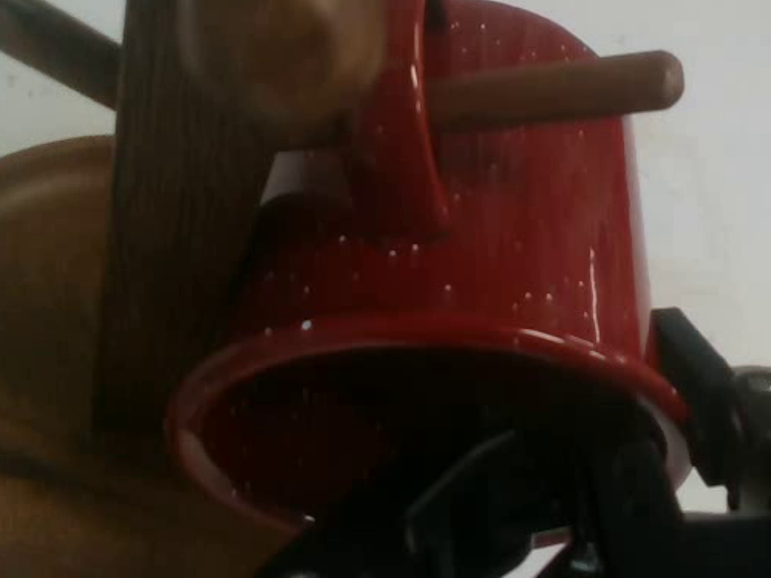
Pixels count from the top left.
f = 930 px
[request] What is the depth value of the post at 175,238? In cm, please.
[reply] About 15.9 centimetres
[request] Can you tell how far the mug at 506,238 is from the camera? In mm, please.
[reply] About 141 millimetres
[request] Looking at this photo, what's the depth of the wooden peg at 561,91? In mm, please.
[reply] About 138 millimetres
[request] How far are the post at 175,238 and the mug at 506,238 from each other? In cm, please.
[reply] About 5.8 centimetres
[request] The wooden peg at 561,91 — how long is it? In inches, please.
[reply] About 1.5 inches
